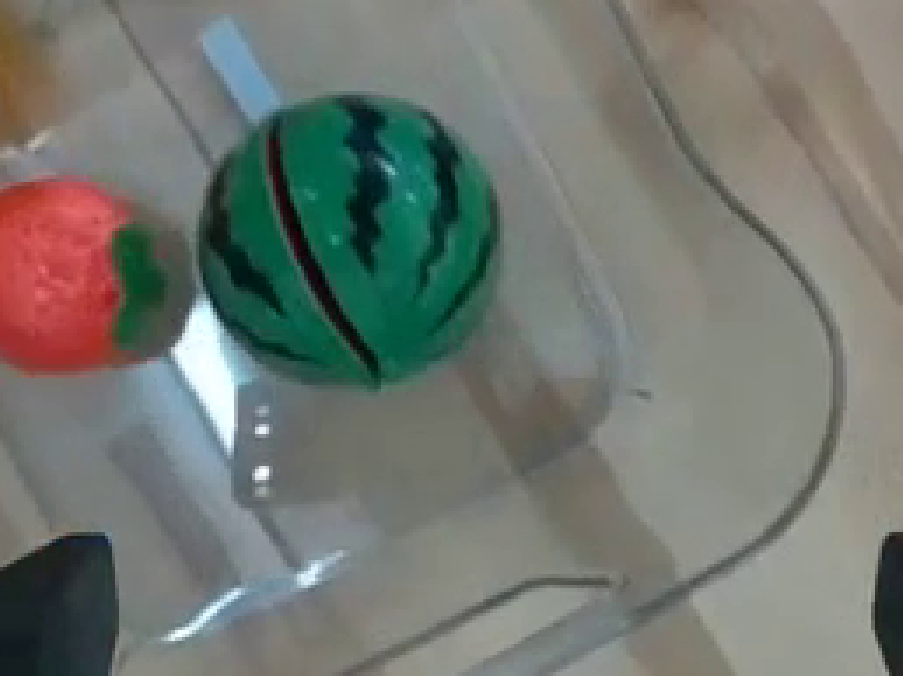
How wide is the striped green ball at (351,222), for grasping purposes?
The striped green ball at (351,222): about 0.058 meters.
